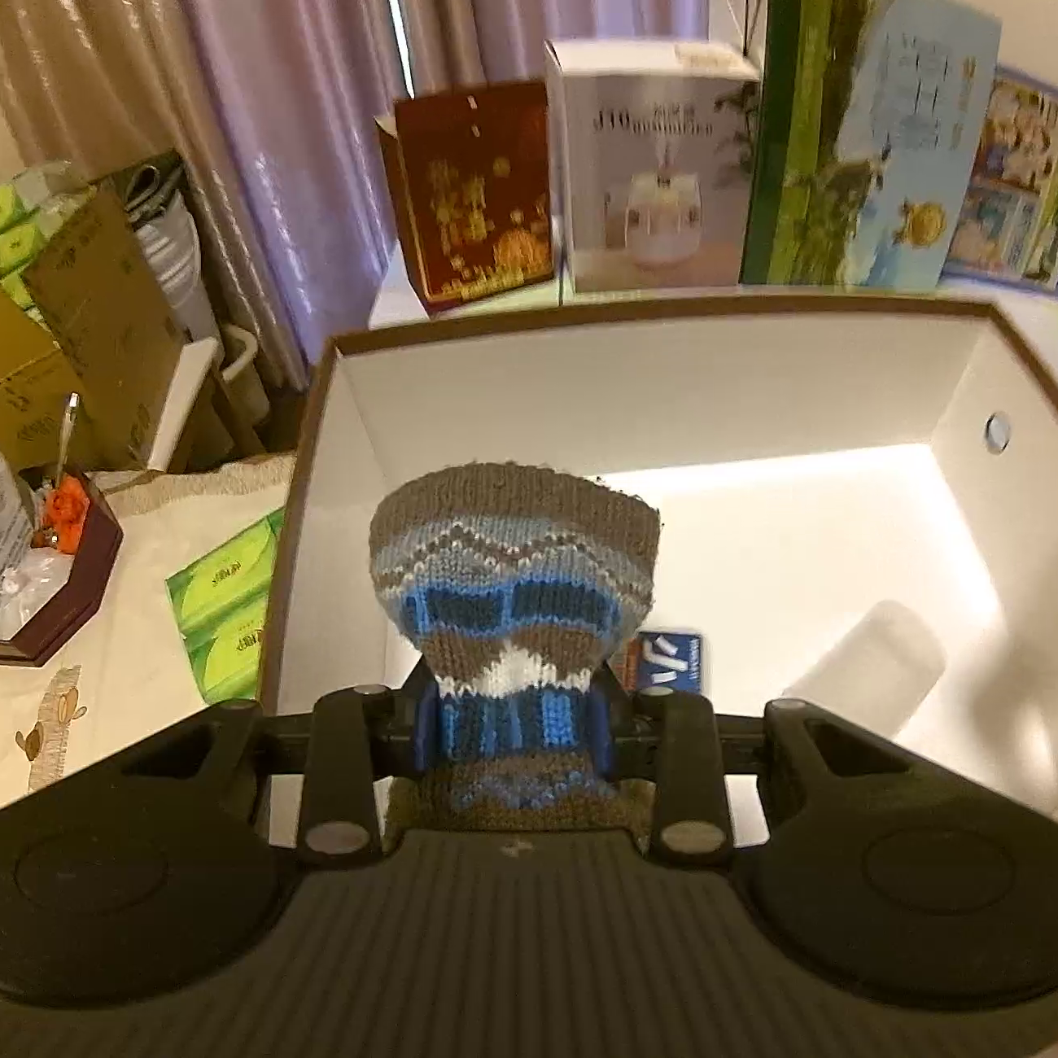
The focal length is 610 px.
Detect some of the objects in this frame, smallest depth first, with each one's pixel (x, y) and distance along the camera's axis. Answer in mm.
white cylinder: [876, 675], 234 mm
small blue box: [673, 661], 239 mm
cardboard box: [871, 116], 305 mm
cardboard box: [655, 140], 341 mm
cardboard box: [466, 169], 363 mm
green tissue pack: [219, 601], 526 mm
purple curtain: [299, 87], 1012 mm

